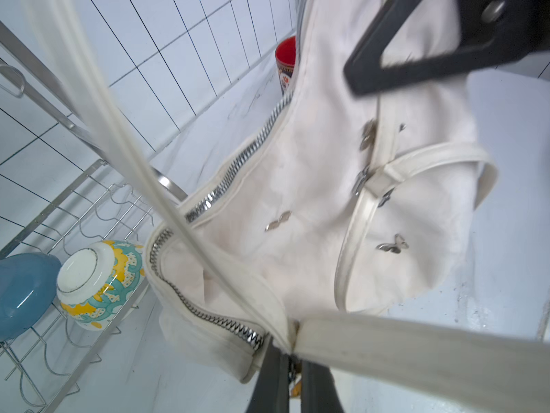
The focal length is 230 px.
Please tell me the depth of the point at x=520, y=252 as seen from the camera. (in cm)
~29.3 centimeters.
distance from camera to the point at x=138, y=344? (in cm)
~33.1 centimeters.
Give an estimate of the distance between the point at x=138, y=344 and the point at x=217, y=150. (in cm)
~33.2 centimeters.
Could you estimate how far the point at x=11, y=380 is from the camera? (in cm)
~34.2 centimeters.
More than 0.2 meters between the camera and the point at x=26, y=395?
Yes.
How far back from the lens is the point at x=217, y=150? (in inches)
~18.9 inches.
